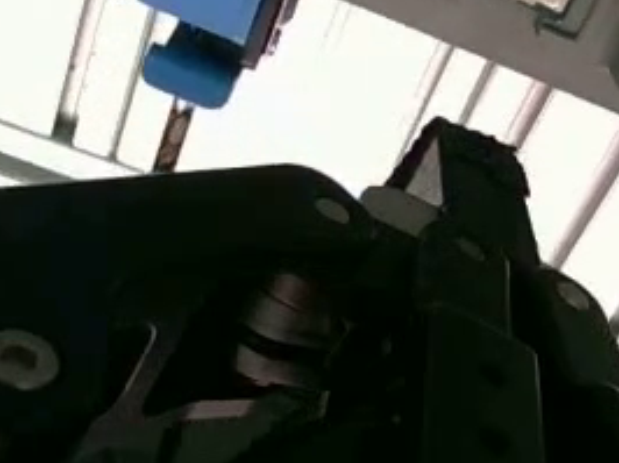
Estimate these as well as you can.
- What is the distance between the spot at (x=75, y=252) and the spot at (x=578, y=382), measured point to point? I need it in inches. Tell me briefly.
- 2in or so.
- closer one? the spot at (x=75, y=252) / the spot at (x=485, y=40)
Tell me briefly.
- The spot at (x=75, y=252), by the look of it.
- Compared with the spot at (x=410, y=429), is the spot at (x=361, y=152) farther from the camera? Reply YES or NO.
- YES
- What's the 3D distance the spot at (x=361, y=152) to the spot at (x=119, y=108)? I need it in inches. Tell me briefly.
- roughly 4in
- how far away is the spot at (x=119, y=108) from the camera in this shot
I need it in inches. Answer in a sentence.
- I'd estimate 14in.
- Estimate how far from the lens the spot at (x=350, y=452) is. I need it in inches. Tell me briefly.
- Depth: 3in.
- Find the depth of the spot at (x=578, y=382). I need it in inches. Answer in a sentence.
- I'd estimate 4in.
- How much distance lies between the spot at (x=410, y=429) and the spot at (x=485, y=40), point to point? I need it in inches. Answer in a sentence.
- I get 10in.
